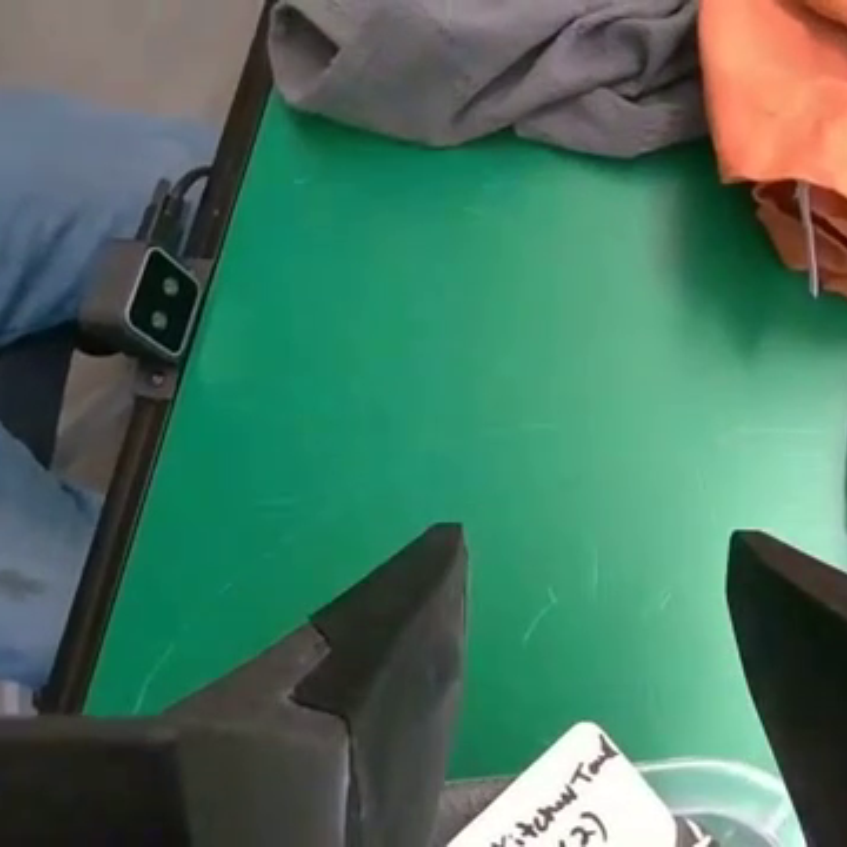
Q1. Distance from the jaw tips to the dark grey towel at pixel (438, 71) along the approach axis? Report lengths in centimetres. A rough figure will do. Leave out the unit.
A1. 32

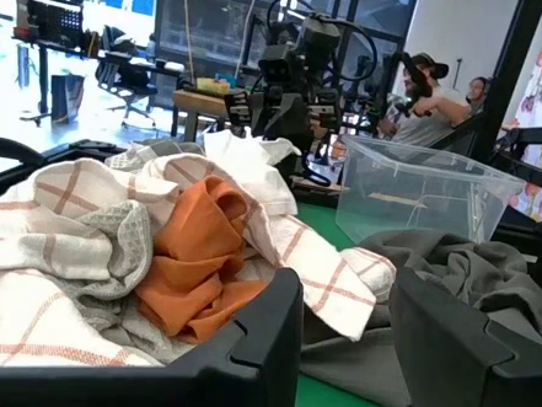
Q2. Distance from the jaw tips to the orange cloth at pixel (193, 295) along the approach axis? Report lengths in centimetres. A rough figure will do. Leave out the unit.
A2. 20

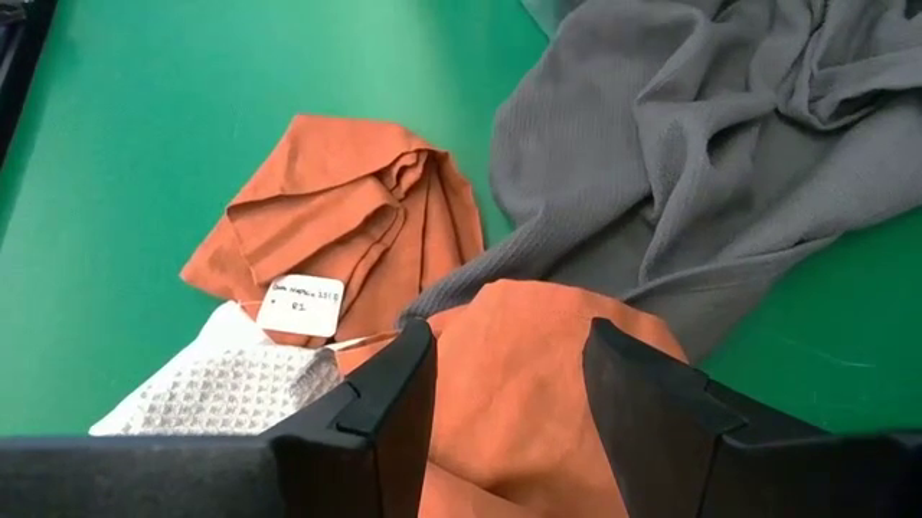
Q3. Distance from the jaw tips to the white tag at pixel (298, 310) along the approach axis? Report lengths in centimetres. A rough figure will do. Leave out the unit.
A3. 16

